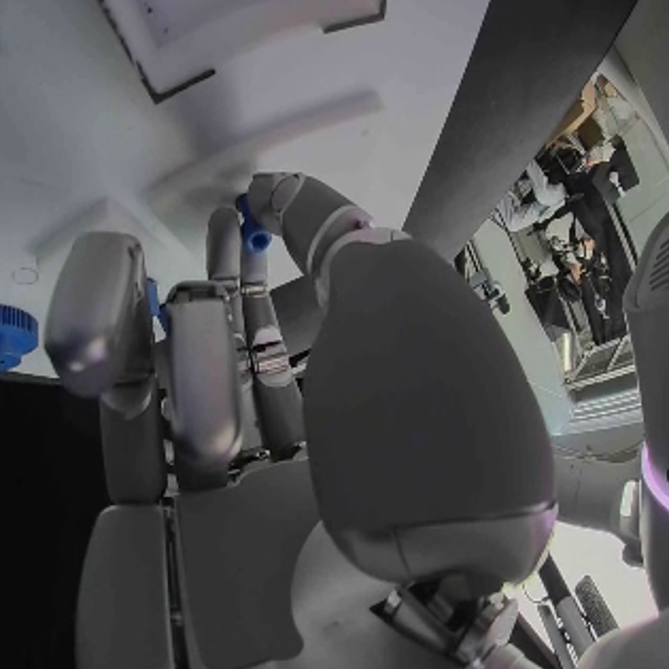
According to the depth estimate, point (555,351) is 261cm from the camera.
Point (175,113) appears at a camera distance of 8cm.
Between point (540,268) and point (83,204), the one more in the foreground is point (83,204).
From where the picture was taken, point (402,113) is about 12cm away.
